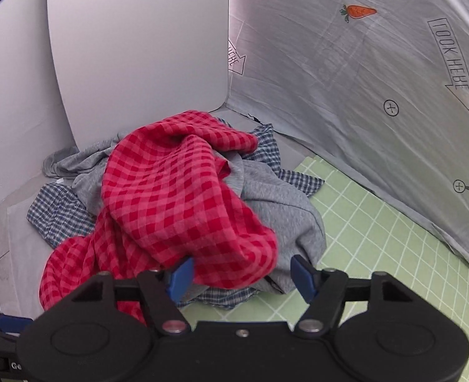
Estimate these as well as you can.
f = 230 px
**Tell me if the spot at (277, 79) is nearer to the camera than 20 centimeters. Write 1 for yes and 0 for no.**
0

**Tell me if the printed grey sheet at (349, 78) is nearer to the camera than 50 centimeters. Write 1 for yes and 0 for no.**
1

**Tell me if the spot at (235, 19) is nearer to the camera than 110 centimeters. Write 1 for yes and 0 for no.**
1

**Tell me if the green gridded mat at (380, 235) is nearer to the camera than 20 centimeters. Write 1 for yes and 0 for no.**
0

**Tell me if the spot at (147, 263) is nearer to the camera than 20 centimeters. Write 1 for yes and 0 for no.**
1

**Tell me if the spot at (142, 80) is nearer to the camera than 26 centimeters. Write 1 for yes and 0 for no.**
0

